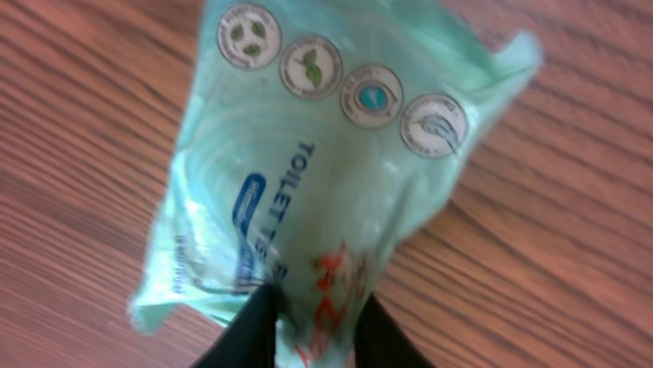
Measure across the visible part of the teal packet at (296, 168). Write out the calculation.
True span ≈ 8.4 cm
Endpoints: (178, 139), (442, 205)
Span in the image = sqrt((442 - 178)^2 + (205 - 139)^2) = 272 px
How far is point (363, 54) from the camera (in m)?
0.084
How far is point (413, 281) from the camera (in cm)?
11.9
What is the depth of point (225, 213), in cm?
9.2
